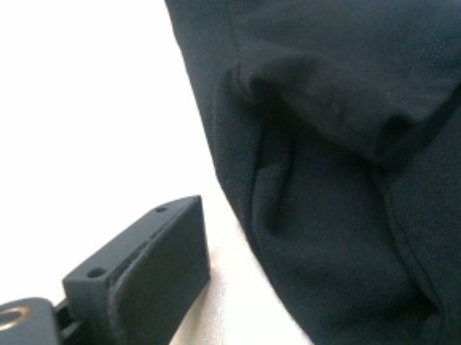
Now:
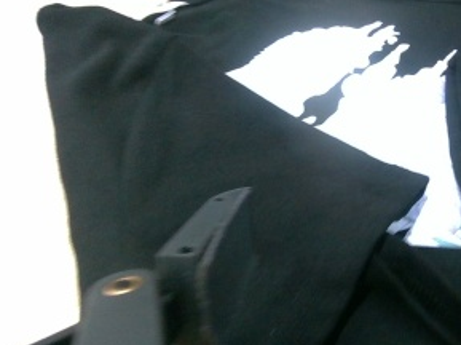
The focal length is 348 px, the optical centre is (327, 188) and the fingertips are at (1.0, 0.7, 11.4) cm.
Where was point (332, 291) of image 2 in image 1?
[447, 67]
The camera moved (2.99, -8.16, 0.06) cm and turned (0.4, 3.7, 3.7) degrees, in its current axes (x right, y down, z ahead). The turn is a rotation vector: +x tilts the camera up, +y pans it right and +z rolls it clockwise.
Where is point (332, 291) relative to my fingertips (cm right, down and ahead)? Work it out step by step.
Same point in image 1: (447, 67)
Lens distortion: small
Without the rotation = (447, 67) rotated by (-0.4, -3.7, -3.7) degrees = (414, 65)
Parallax in y = 65 - 291 = -226 px
Pixels from centre = 65 - 188 = -123 px
Depth = (focal length · move down - pixels from centre · move ahead) / parallax = (348 · (-8.16) - (-123) · 0.06) / (-226) = (-2839.68 - (-7.38)) / (-226) = -2832.3 / (-226) = 12.5 cm
Right of the camera = (x - centre x) · depth / focal length = (332 - 327) · 12.5 / 348 = 0.2 cm
Down from the camera = (y - centre y) · depth / focal length = (291 - 188) · 12.5 / 348 = 3.7 cm
Offset = (right, down, depth) - fingertips = (0.2, 3.7, 12.5) - (1.0, 0.7, 11.4) = (-0.8, 3.0, 1.1) cm
Would the fingertips close on that exact spot? no
